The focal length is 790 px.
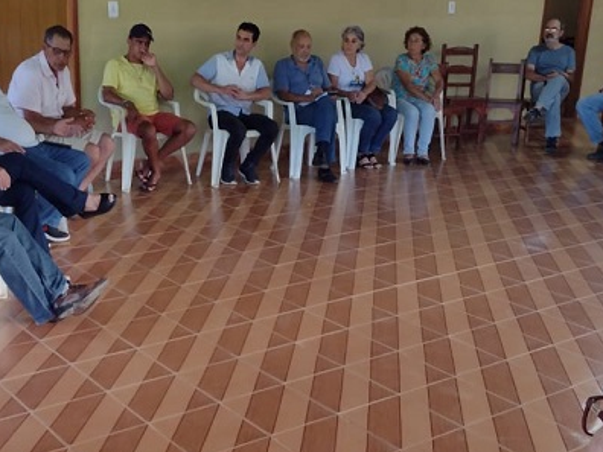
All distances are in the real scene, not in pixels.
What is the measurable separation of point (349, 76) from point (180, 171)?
165cm

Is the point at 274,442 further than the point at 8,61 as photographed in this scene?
No

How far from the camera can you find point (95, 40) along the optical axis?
635cm

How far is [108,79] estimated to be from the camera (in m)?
5.90

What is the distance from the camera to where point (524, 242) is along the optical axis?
4.96 metres

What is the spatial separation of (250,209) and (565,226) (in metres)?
2.05

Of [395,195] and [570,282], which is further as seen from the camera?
[395,195]

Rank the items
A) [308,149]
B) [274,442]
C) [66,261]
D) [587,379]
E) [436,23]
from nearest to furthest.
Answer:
[274,442] → [587,379] → [66,261] → [308,149] → [436,23]

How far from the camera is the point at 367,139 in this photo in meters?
7.10

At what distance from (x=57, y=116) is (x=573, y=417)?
333 cm

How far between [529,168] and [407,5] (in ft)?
7.16

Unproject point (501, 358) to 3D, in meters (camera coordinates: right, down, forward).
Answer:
(0.79, 0.53, 3.25)

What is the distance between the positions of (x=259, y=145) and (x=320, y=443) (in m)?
4.09

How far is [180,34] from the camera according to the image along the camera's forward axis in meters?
6.82

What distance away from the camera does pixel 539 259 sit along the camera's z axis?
15.2 feet

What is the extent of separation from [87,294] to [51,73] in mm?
1752

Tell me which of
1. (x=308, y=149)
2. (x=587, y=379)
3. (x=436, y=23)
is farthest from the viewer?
(x=436, y=23)

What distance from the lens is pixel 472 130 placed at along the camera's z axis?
29.2 ft

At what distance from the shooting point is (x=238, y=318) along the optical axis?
3.50 metres

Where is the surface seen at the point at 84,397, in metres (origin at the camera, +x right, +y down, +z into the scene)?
(-0.77, 0.61, 2.72)

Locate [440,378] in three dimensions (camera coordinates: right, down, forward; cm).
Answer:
(52, 58, 305)

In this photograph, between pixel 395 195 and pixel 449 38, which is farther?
pixel 449 38

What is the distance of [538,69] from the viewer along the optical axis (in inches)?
332
